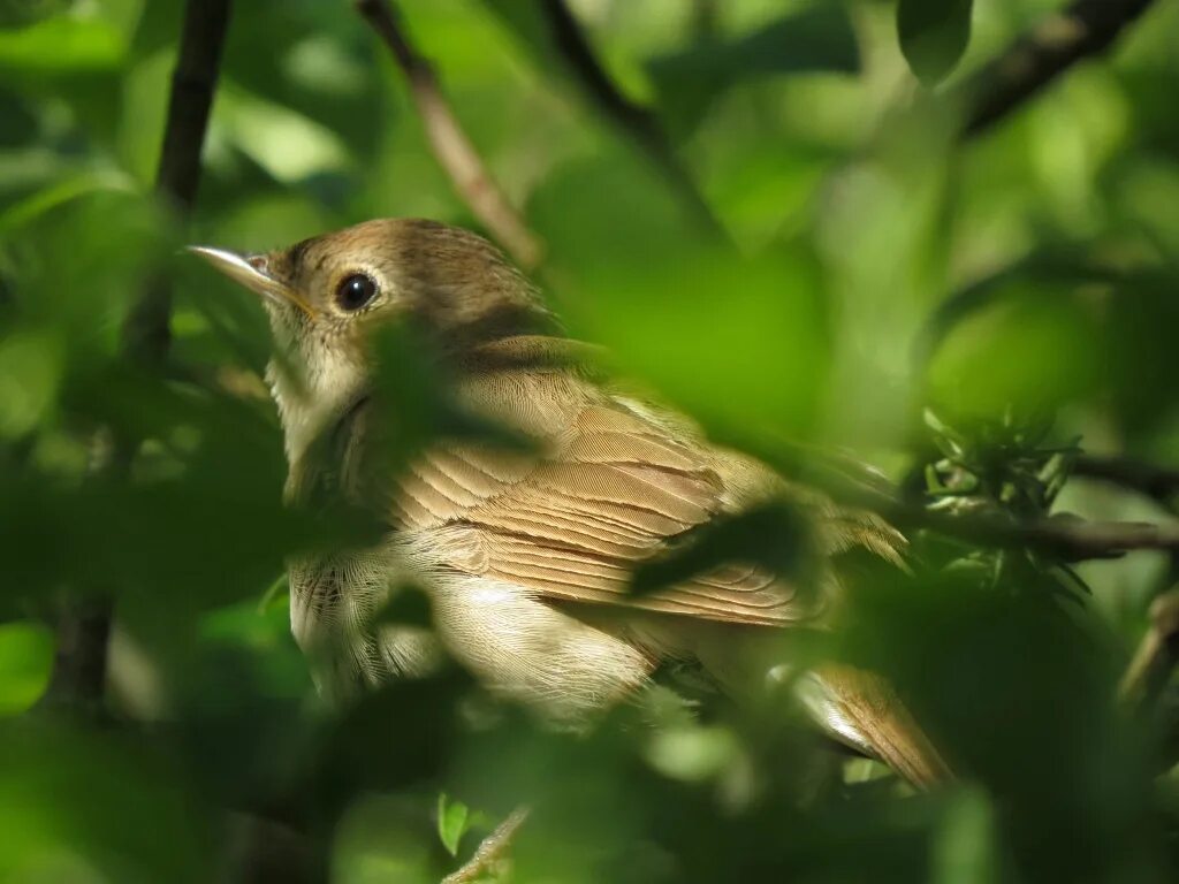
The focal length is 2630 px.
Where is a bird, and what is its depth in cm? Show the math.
Pixel: (532, 501)
Opposite edges: (190, 248), (944, 778)
Span in pixels = sqrt((944 - 190)^2 + (778 - 248)^2) = 922 px
True span ≈ 14.3 cm
Depth = focal length * true span / span in pixels = 2630 * 14.3 / 922 = 40.8 cm
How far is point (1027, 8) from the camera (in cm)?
52.8
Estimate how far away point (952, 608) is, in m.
0.217
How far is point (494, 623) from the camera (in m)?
0.419
